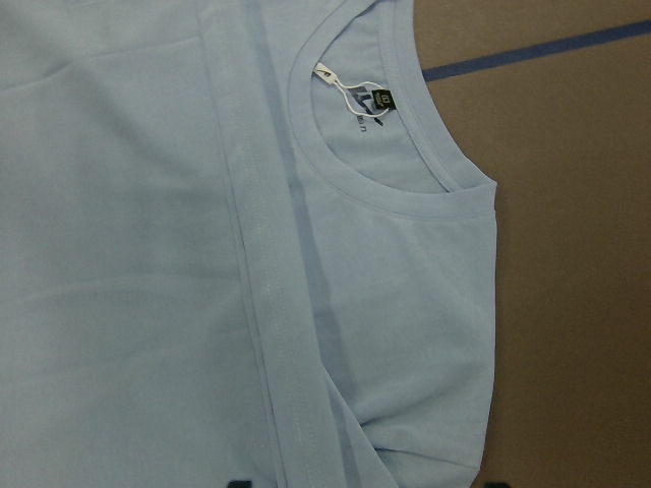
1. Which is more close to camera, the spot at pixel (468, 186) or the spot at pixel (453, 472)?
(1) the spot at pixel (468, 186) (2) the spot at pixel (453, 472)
(2) the spot at pixel (453, 472)
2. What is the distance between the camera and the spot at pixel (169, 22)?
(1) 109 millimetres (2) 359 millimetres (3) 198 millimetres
(2) 359 millimetres
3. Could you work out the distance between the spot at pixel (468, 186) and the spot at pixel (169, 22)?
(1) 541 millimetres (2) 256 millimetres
(2) 256 millimetres
